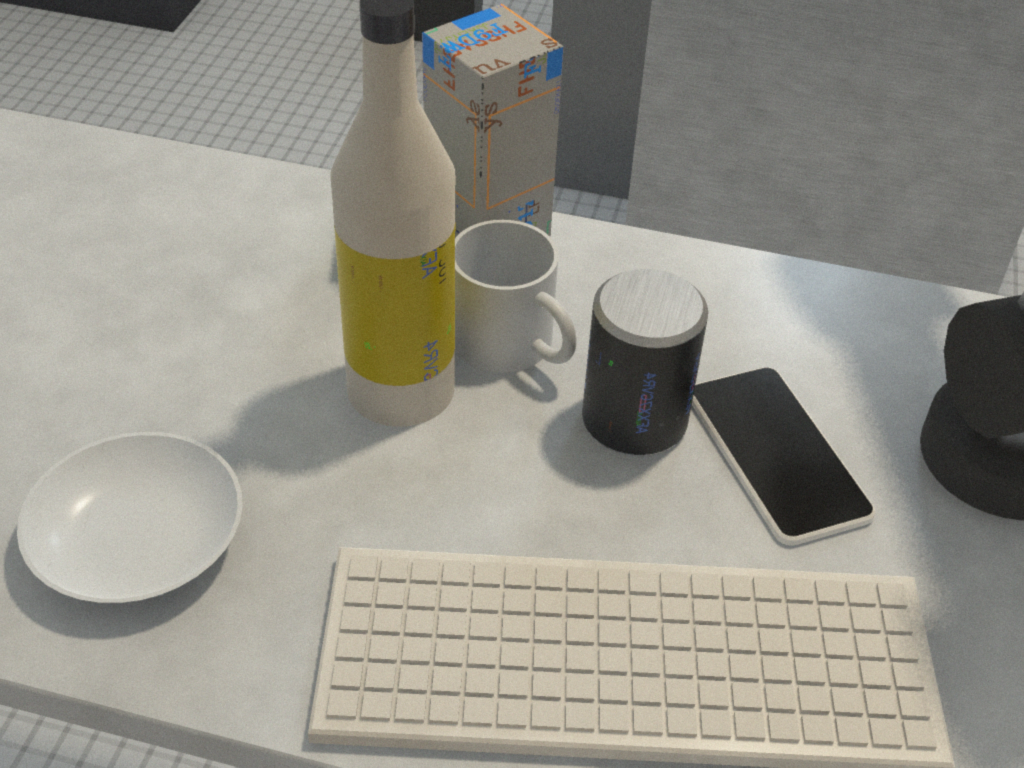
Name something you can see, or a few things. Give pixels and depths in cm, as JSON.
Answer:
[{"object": "keyboard", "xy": [627, 662], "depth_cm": 77.3}, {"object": "can", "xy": [643, 361], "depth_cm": 83.8}]

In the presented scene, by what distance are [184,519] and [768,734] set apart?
0.38 metres

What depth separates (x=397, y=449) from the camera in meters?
0.90

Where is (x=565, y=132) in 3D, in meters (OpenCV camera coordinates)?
(0.103, -0.486, 2.573)

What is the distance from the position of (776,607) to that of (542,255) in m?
0.31

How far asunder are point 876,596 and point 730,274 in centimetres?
32.1

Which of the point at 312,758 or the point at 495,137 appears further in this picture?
the point at 495,137

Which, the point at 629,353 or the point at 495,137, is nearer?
the point at 629,353

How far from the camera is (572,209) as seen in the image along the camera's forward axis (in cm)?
262.1

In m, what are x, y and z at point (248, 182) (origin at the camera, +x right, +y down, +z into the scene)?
(-0.219, -0.168, 1.107)

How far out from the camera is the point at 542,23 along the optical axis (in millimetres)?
3116

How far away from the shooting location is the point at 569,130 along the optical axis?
2.57 m

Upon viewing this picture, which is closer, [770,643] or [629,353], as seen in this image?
[770,643]

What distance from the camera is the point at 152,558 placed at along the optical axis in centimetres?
82.7

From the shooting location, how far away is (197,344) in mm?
968

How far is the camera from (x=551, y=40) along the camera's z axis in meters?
0.90

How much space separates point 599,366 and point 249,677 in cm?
29.2

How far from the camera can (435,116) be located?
3.079 feet
